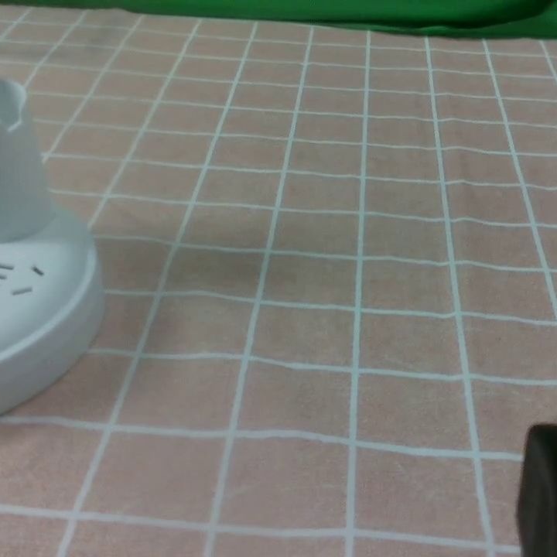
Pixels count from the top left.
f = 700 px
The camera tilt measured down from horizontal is 40 degrees.
